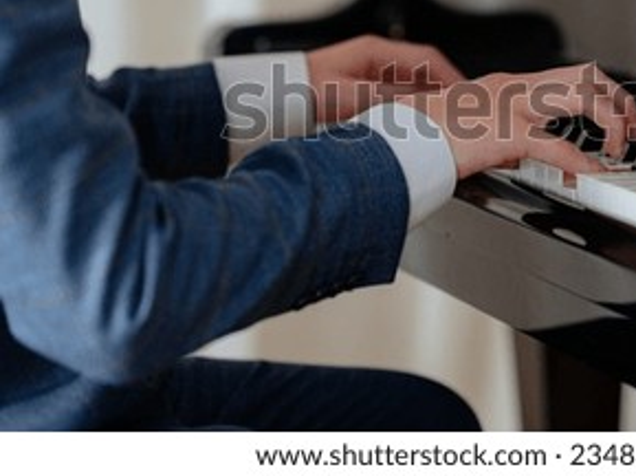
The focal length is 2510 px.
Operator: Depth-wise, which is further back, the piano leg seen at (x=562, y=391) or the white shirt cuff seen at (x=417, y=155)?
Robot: the piano leg
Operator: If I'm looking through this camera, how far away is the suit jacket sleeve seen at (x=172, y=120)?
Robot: 258 cm
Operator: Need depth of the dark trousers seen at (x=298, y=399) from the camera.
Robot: 251 cm
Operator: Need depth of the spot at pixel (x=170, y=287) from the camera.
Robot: 198 cm
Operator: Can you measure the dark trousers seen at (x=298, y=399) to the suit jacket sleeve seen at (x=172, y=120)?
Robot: 32 cm
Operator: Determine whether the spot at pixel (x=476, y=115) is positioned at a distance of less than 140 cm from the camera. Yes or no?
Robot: no
